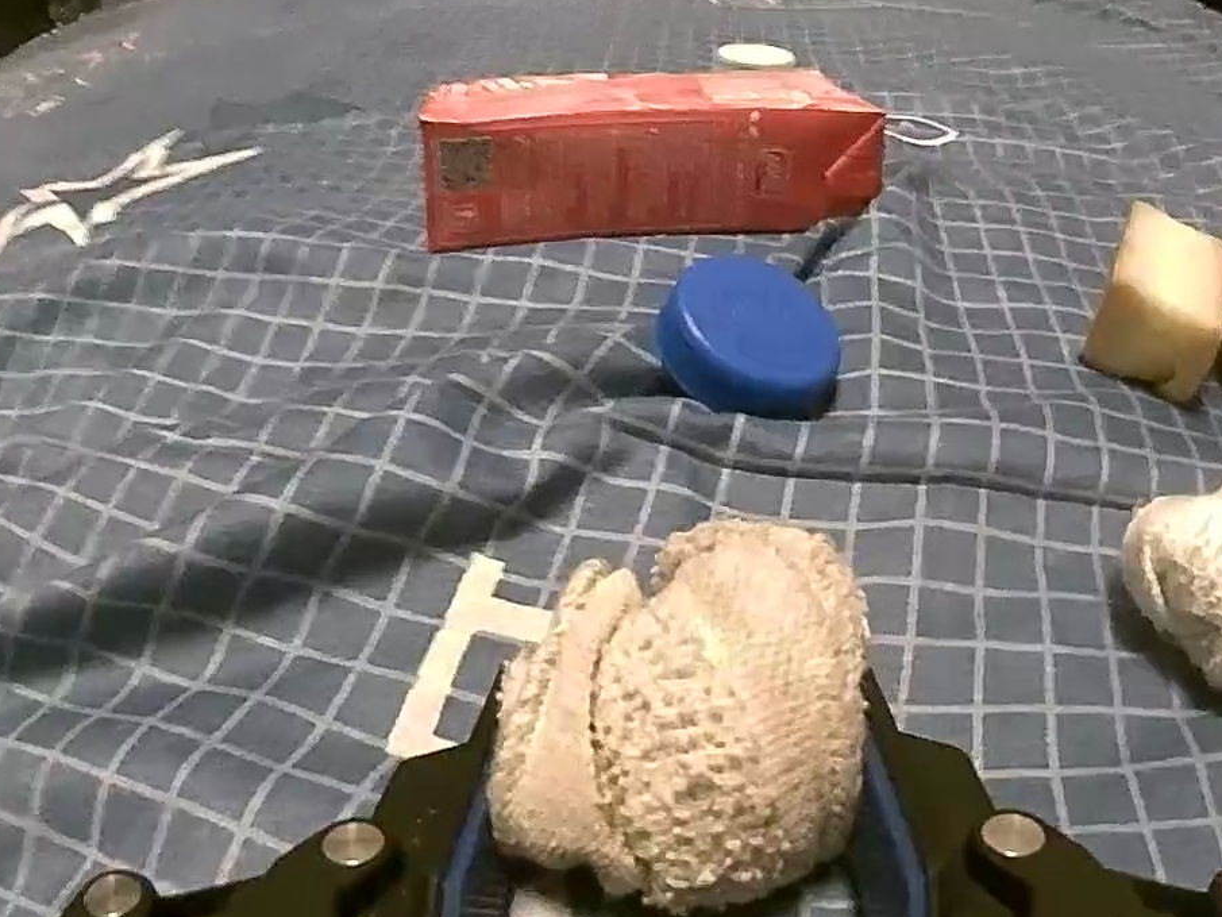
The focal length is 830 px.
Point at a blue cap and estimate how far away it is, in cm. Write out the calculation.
Position in the image: (752, 338)
Edges: (656, 323), (840, 349)
Size in the image = sqrt((840 - 656)^2 + (349 - 323)^2) = 186 px
Actual size ≈ 4.0 cm
Distance from the camera = focal length * actual size / size in the image = 830 * 4.0 / 186 = 17.8 cm
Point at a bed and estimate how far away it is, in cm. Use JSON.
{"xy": [138, 432], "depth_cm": 16.1}
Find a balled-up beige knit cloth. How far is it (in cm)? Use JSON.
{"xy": [692, 716], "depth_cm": 8.3}
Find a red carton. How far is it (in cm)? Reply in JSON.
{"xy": [651, 162], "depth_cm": 21.2}
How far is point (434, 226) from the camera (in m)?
0.21
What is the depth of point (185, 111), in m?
0.35
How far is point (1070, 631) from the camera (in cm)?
13.3
